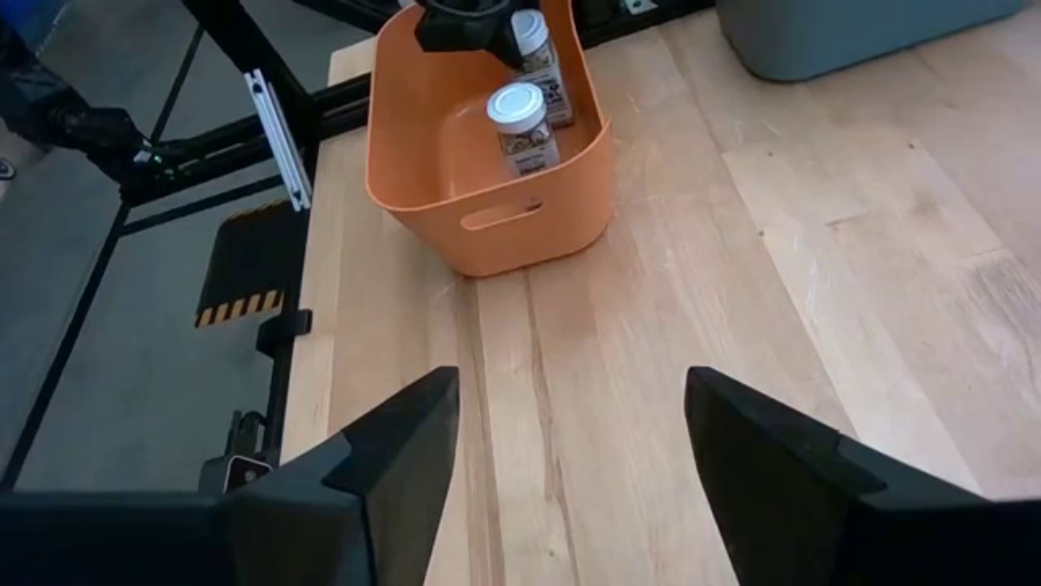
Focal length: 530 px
### Set the gripper width for the white lid @ (514, 103): how wide is it?
To fit around the white lid @ (514, 103), the fingers should spread 4.6 centimetres.

### How far away does the white lid @ (514, 103) sit from the point where this was shot?
The depth of the white lid @ (514, 103) is 40.3 centimetres.

### Let me know the depth of the orange bin.
Measured from the camera, the orange bin is 50.4 centimetres away.

